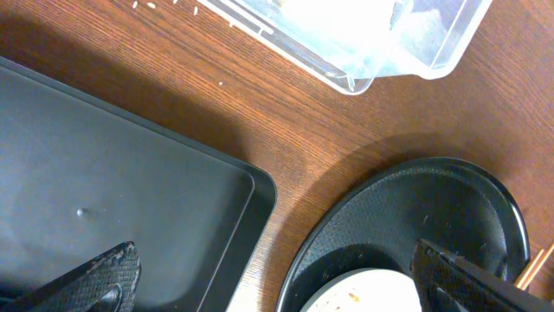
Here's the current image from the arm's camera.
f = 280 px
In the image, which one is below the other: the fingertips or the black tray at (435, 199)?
the fingertips

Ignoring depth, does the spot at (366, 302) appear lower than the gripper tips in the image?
yes

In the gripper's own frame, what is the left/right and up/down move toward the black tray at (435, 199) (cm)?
right 19.0 and down 12.2

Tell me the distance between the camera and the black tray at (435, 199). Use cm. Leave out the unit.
33.5

